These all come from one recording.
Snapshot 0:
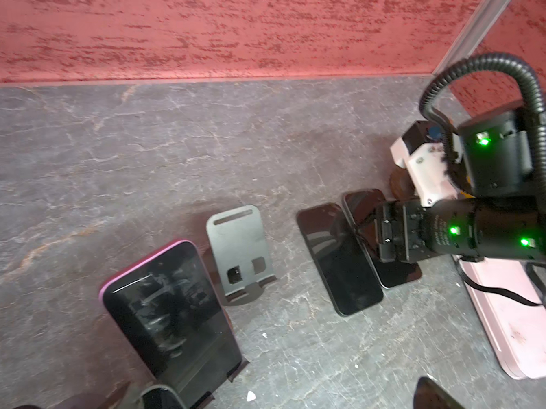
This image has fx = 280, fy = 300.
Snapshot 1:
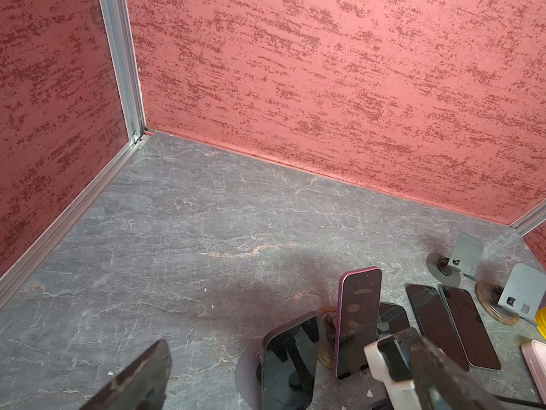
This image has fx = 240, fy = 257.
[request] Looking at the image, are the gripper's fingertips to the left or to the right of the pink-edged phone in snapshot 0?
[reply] Right.
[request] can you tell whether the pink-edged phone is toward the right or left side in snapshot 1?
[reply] Right.
